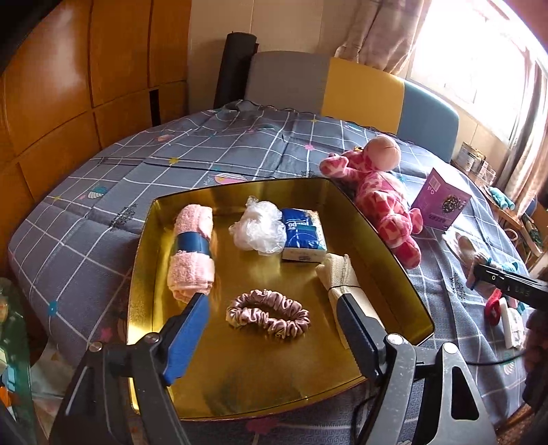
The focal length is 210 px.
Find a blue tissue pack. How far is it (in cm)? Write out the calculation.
Location: (303, 236)
Edges: (286, 235), (323, 235)
Size in pixels = 323 − 286 = 37 px
Actual size ≈ 4.8 cm
Depth = focal length × actual size ÷ size in pixels = 210 × 4.8 ÷ 37 = 27.2 cm
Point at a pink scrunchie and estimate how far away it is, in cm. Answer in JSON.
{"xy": [269, 313], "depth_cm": 20.6}
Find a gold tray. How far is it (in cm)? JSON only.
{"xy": [374, 238], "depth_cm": 24.0}
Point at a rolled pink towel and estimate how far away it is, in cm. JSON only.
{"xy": [192, 250], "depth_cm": 22.3}
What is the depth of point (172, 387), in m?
0.147
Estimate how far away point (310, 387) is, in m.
0.161
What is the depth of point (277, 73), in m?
0.766
